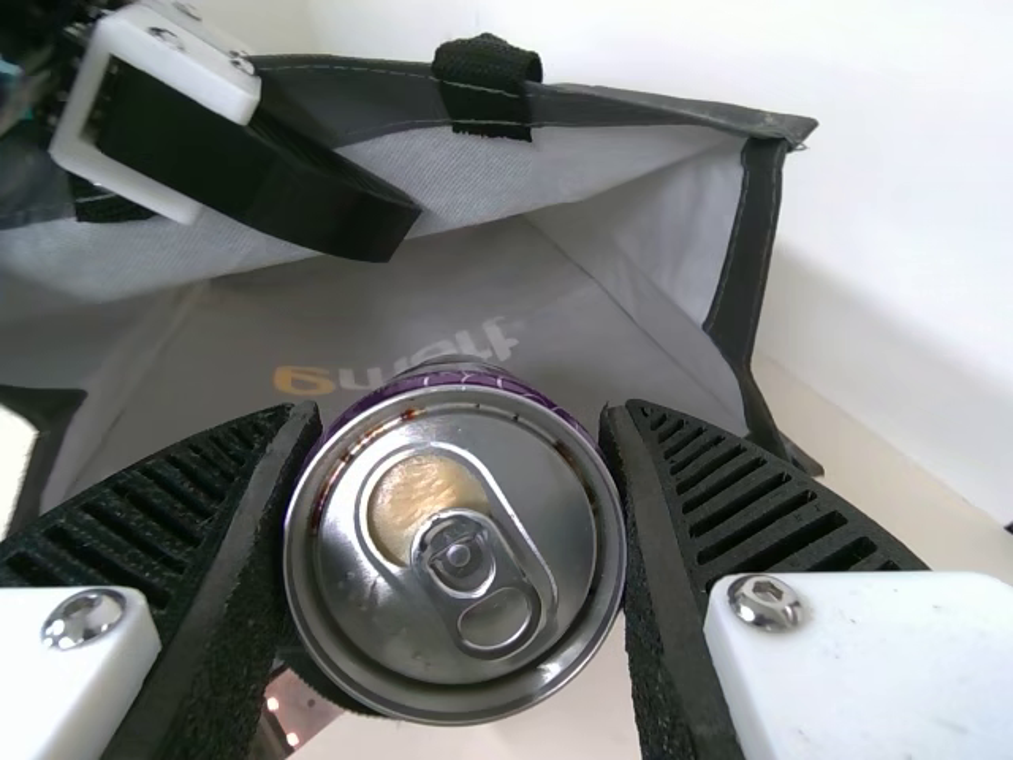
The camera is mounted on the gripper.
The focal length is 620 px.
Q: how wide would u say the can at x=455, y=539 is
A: 5.4 cm
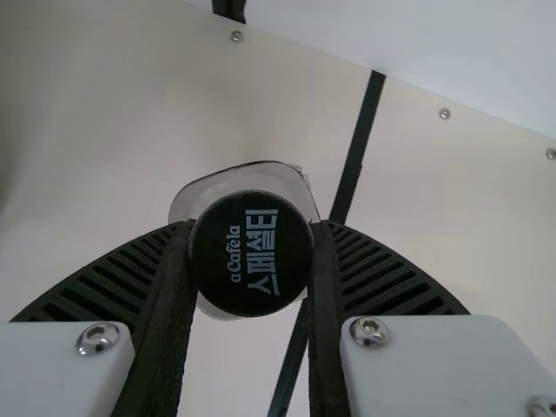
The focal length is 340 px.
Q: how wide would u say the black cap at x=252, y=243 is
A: 3.6 cm
